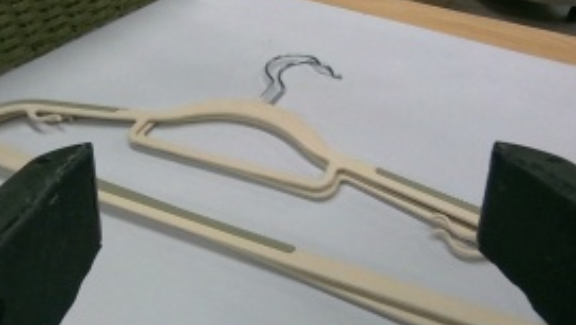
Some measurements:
[request] what is distance of the spot at (75, 247) to the camera
(in inches)
[reply] 3.3 inches
[request] how far away is the spot at (485, 162) from the camera in this shot
(in inches)
[reply] 12.2 inches
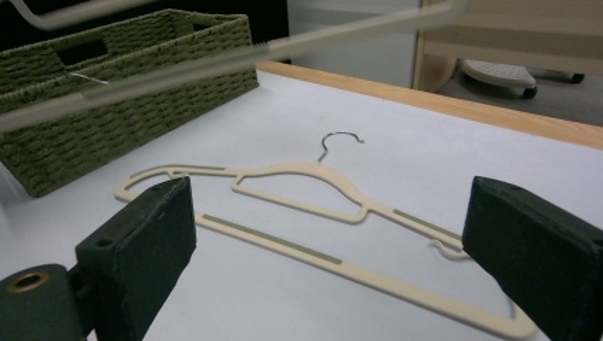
[request] what is distance of the green woven basket near (169, 103) to the camera
(in inches)
[reply] 17.9 inches
[request] how far away is the spot at (47, 196) from the camera in this shot
(in inches)
[reply] 14.7 inches
